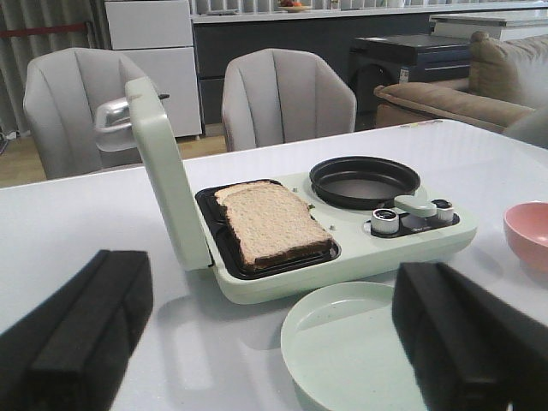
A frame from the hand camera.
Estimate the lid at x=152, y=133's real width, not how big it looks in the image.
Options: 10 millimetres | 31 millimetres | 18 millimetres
31 millimetres
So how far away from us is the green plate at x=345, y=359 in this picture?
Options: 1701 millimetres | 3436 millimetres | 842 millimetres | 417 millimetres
417 millimetres
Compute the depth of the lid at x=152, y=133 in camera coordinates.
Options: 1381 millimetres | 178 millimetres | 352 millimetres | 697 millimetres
352 millimetres
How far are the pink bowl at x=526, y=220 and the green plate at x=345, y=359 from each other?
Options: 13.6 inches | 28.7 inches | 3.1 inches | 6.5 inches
13.6 inches
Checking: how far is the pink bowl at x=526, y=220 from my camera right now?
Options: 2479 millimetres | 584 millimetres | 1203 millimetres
584 millimetres
